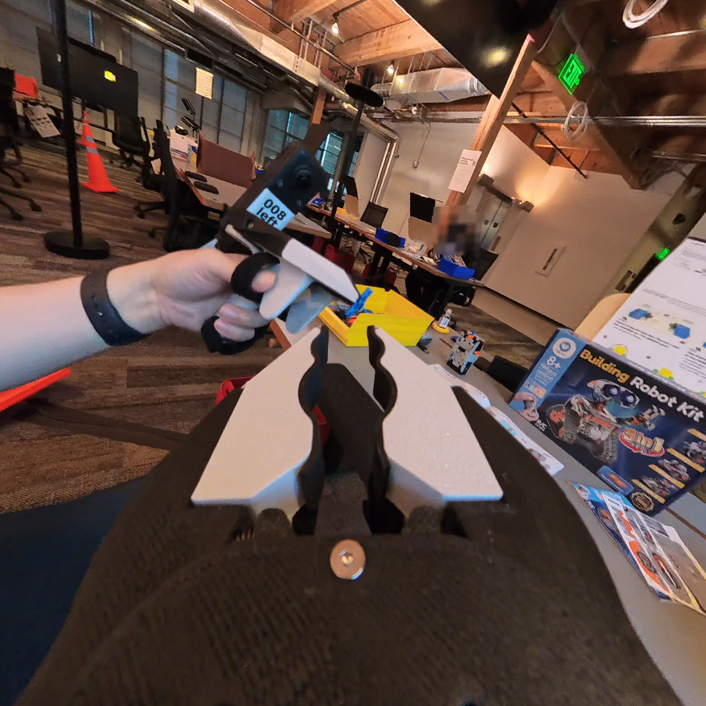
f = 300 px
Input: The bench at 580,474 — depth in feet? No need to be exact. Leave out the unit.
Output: 2
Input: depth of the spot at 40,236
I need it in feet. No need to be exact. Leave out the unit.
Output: 7
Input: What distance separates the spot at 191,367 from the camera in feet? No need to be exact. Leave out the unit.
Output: 5
